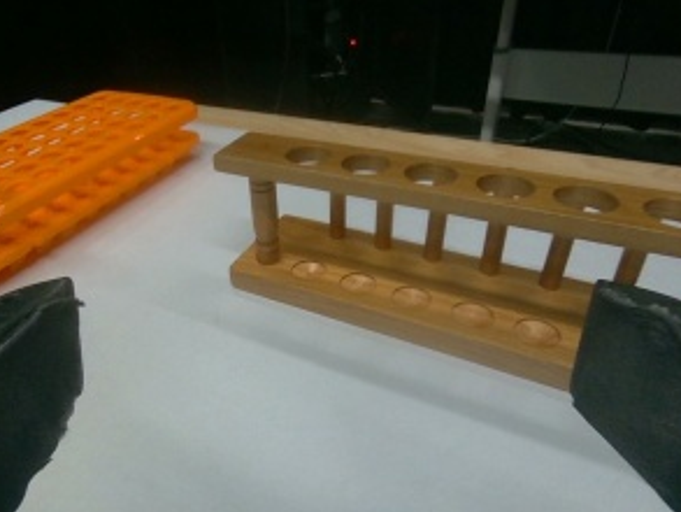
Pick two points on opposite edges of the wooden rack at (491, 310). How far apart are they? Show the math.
Physical size: about 8.9 cm
Opposite edges: (469, 356), (500, 166)
Apparent size = sqrt((500 - 469)^2 + (356 - 166)^2) = 193 px
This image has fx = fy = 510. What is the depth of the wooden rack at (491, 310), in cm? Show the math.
Distance from the camera = focal length * physical size / apparent size = 510 * 8.9 / 193 = 23.5 cm
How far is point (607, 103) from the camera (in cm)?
144.6
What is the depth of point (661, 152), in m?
1.689
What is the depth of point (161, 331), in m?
0.277
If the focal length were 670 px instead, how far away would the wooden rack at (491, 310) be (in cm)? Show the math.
Distance from the camera = focal length * physical size / apparent size = 670 * 8.9 / 193 = 30.9 cm
